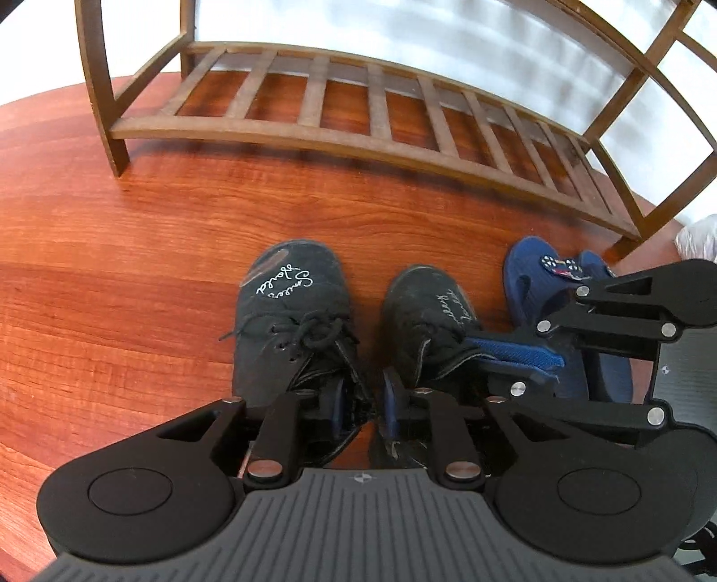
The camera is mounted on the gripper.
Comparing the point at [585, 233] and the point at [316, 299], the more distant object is the point at [585, 233].
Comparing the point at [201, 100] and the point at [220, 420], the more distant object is the point at [201, 100].
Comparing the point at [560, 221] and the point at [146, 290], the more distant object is the point at [560, 221].
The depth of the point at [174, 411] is 193 millimetres.
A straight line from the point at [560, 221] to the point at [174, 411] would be 518 millimetres long.
